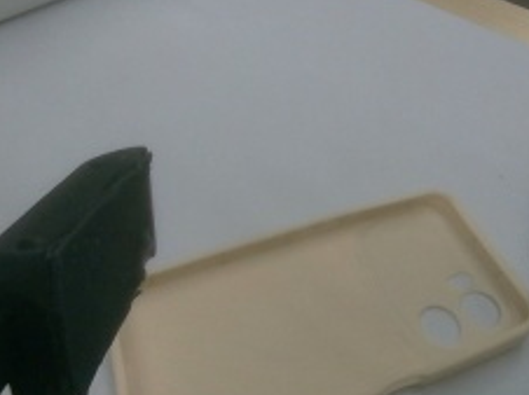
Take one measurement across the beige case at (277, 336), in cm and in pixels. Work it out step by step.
True size ≈ 17.0 cm
Edges: (118, 386), (503, 266)
Apparent size = √((503 − 118)² + (386 − 266)²) = 403 px
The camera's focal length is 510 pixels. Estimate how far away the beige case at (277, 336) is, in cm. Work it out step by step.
Distance = focal length × true size / apparent size = 510 × 17.0 / 403 = 21.5 cm
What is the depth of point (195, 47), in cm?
35.4
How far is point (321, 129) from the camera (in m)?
0.302
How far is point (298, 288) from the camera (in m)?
0.226
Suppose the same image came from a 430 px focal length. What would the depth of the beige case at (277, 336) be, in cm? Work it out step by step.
Distance = focal length × true size / apparent size = 430 × 17.0 / 403 = 18.1 cm
